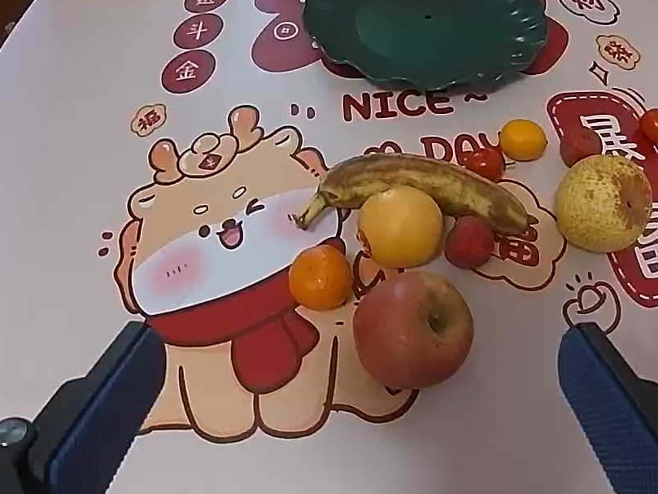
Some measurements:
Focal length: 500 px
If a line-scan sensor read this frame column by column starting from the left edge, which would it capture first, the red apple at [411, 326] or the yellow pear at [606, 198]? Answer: the red apple
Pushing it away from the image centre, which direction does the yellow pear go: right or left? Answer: right
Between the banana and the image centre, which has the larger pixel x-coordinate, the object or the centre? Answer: the object
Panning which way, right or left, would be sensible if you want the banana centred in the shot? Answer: right
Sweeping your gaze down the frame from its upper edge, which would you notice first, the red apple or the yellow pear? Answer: the yellow pear
